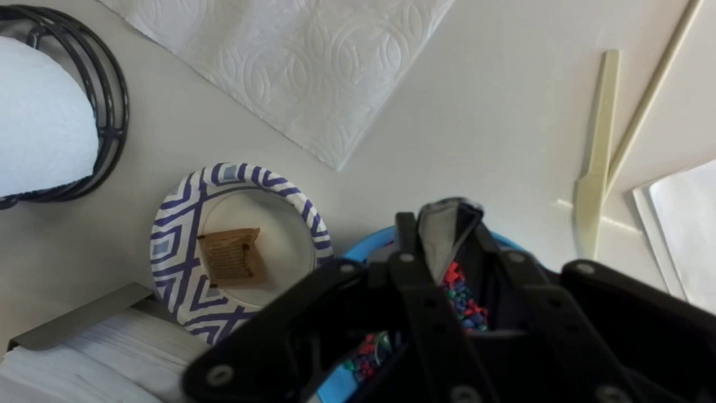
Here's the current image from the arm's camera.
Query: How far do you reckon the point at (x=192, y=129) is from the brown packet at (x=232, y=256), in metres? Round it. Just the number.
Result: 0.11
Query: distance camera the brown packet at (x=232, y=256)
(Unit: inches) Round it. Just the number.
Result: 13
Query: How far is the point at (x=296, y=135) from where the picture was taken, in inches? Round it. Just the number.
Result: 13
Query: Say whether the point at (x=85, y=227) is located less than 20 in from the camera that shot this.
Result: yes
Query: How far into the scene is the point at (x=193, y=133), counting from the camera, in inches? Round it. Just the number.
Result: 14
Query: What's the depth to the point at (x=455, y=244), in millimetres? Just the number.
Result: 155
